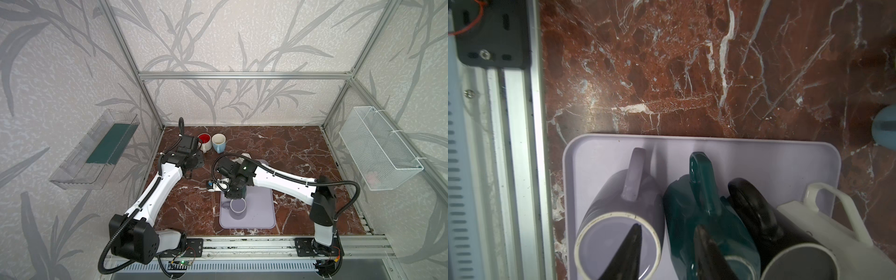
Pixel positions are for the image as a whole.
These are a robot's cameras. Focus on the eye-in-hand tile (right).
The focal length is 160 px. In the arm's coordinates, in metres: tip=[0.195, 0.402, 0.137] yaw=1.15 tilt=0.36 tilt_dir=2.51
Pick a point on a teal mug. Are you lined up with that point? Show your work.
Teal mug: pixel (678, 218)
Going straight down, the gripper lands at: (657, 169)
Offset right in the image ≈ 0.018 m
Offset up in the image ≈ -0.027 m
Image right, in the arm's axes = (cos(yaw), sin(yaw)) = (cos(1.15), sin(1.15)) = (0.408, 0.913)
Image up, in the arm's axes = (-sin(yaw), cos(yaw)) = (-0.913, 0.408)
Move = offset right * image right + offset up * image up = 0.018 * (0.408, 0.913) + (-0.027) * (-0.913, 0.408) = (0.032, 0.005) m
Target = tip + move = (0.195, 0.402) + (0.032, 0.005) = (0.227, 0.407) m
Length of the move = sqrt(0.032^2 + 0.005^2) = 0.032 m
Lined up (within 0.02 m)? 0.032 >= 0.02, so no
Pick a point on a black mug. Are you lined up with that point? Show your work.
Black mug: pixel (763, 225)
Going straight down, the gripper lands at: (657, 169)
Offset right in the image ≈ 0.098 m
Offset up in the image ≈ -0.032 m
Image right, in the arm's axes = (cos(yaw), sin(yaw)) = (cos(1.15), sin(1.15)) = (0.408, 0.913)
Image up, in the arm's axes = (-sin(yaw), cos(yaw)) = (-0.913, 0.408)
Move = offset right * image right + offset up * image up = 0.098 * (0.408, 0.913) + (-0.032) * (-0.913, 0.408) = (0.069, 0.076) m
Target = tip + move = (0.195, 0.402) + (0.069, 0.076) = (0.264, 0.478) m
Length of the move = sqrt(0.069^2 + 0.076^2) = 0.103 m
Lined up (within 0.02 m)? 0.103 >= 0.02, so no
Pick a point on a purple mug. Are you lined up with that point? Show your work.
Purple mug: pixel (605, 203)
Going straight down, the gripper lands at: (657, 169)
Offset right in the image ≈ -0.049 m
Offset up in the image ≈ -0.006 m
Image right, in the arm's axes = (cos(yaw), sin(yaw)) = (cos(1.15), sin(1.15)) = (0.408, 0.913)
Image up, in the arm's axes = (-sin(yaw), cos(yaw)) = (-0.913, 0.408)
Move = offset right * image right + offset up * image up = -0.049 * (0.408, 0.913) + (-0.006) * (-0.913, 0.408) = (-0.015, -0.047) m
Target = tip + move = (0.195, 0.402) + (-0.015, -0.047) = (0.180, 0.355) m
Length of the move = sqrt((-0.015)^2 + (-0.047)^2) = 0.049 m
Lined up (within 0.02 m)? 0.049 >= 0.02, so no
